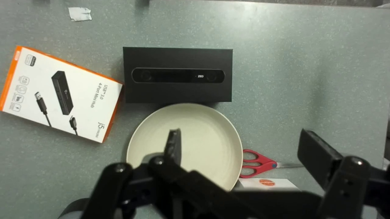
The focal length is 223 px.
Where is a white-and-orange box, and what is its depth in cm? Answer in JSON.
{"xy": [66, 96], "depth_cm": 42.6}
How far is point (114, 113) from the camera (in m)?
0.464
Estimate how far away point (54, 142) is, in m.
0.471
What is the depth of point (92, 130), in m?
0.438
